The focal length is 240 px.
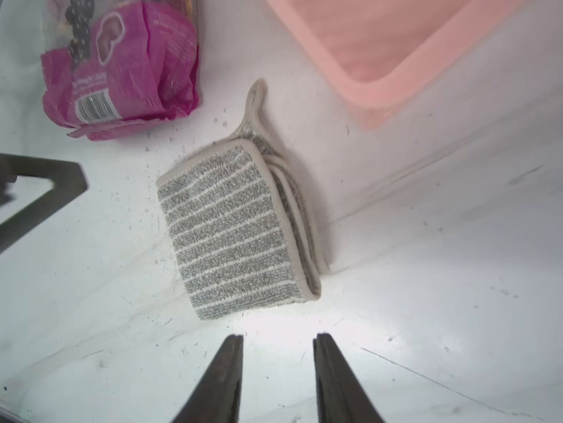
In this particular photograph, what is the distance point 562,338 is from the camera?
128 millimetres

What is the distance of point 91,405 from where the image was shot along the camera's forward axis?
0.929ft

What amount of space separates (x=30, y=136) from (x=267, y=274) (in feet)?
1.266

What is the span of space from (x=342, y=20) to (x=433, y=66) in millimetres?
118

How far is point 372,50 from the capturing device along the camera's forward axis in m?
0.158

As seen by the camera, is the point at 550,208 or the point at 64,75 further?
the point at 64,75

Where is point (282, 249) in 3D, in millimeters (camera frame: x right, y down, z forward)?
(0, 25, 166)

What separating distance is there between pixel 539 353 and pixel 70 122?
367mm

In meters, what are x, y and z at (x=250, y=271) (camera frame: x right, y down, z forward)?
(-0.023, 0.042, 0.176)

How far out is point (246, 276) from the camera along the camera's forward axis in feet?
0.582

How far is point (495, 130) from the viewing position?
0.136m

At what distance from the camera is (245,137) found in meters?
0.193

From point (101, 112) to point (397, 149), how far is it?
0.226 meters

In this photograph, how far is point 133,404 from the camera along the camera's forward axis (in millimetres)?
256

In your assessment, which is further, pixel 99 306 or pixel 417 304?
pixel 99 306

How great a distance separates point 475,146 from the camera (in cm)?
14.0

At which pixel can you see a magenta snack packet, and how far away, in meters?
(126, 66), 0.171 meters

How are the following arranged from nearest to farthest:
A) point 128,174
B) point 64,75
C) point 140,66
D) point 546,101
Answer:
point 546,101
point 140,66
point 64,75
point 128,174
